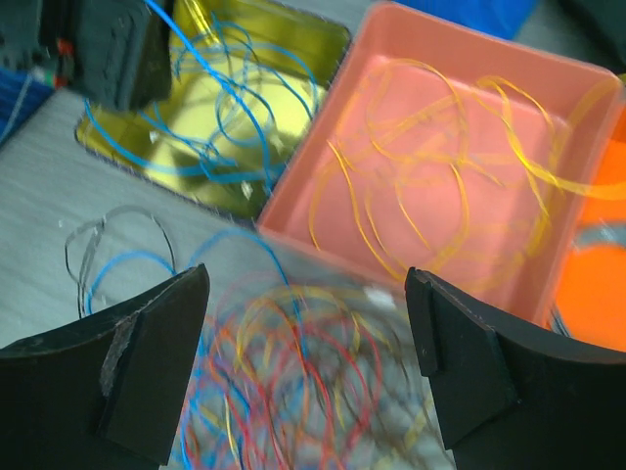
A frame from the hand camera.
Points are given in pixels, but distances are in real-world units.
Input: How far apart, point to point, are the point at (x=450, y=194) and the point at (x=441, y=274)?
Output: 66 mm
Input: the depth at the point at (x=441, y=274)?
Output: 295 mm
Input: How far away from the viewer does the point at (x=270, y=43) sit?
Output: 345 mm
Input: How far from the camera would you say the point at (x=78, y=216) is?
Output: 338 mm
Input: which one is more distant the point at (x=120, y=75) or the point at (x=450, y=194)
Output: the point at (x=450, y=194)
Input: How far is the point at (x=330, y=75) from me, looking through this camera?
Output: 334 mm
